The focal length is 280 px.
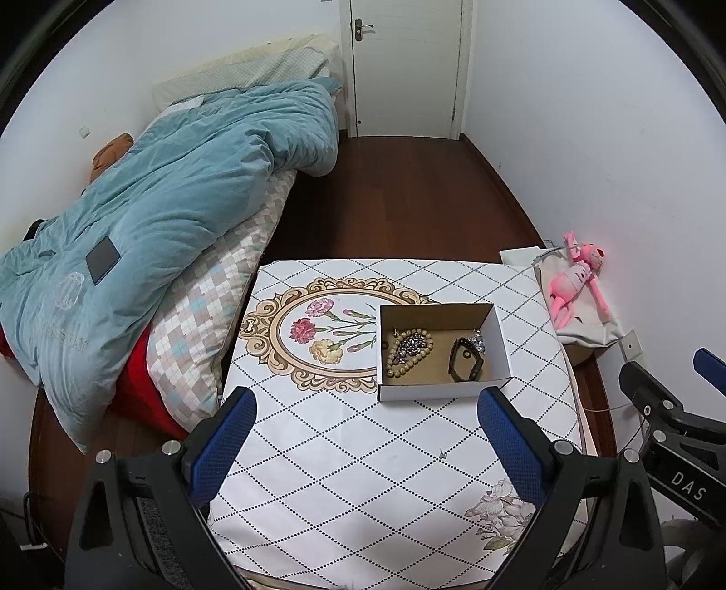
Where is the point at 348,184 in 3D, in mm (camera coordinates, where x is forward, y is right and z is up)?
(1484, -97, 706)

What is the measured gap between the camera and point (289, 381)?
0.394 m

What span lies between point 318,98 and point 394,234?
33.18 inches

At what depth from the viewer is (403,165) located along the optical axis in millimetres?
1624

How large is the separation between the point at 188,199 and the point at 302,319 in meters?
0.324

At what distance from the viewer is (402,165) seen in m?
1.625

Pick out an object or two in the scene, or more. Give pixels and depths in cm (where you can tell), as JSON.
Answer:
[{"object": "bead bracelet", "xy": [407, 354]}, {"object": "pink toy", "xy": [574, 282], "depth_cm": 72.2}, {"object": "small open box", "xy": [443, 352], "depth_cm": 41.3}, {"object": "bed", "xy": [150, 236], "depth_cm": 37.0}, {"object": "desk", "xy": [345, 454], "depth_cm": 33.3}, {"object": "black band", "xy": [464, 361]}]

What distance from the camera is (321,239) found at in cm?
122.2

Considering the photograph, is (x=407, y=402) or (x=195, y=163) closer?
(x=407, y=402)

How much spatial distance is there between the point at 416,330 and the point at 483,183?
1.510 meters

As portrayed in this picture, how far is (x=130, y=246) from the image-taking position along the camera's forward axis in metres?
0.350

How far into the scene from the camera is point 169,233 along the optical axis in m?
0.391

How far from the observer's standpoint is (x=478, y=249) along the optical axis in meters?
1.171

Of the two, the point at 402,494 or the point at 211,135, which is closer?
the point at 402,494

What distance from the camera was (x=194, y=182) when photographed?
17.31 inches

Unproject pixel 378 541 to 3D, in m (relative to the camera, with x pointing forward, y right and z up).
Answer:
(0.262, 0.016, -0.293)

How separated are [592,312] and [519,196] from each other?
815 millimetres
